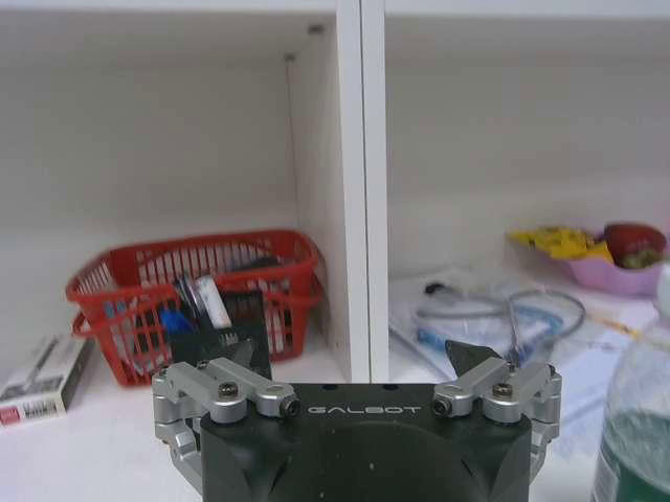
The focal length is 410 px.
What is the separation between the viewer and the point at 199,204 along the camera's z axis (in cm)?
53.8

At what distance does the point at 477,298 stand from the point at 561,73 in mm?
396

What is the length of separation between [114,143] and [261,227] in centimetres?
20.6

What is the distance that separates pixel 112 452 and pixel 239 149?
1.198 feet

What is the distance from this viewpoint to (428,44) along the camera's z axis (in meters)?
0.428

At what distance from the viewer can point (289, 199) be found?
56.8 cm

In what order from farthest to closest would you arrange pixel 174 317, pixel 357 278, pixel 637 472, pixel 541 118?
pixel 541 118 → pixel 357 278 → pixel 174 317 → pixel 637 472

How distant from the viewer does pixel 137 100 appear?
0.487m

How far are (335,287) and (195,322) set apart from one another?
0.137m

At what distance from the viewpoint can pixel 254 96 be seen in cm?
52.0

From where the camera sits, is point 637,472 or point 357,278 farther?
point 357,278

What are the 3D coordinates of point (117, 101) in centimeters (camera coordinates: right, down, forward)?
(-25.2, -18.1, 48.2)

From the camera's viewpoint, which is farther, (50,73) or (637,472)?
(50,73)

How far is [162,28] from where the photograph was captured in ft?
1.026

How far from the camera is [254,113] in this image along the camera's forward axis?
52.6 cm

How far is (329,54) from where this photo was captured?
32.8 cm

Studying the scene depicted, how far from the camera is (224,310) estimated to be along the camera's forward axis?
1.165 feet

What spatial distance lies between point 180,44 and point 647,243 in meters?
0.679

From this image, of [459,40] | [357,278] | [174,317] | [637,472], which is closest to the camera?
[637,472]

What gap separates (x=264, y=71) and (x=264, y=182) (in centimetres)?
13.9

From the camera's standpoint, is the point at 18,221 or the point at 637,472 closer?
the point at 637,472

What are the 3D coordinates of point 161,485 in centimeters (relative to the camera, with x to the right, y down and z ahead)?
(-12.5, 17.1, 30.1)

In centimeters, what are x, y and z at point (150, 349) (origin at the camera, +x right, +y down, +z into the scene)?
(-17.7, 9.4, 40.2)
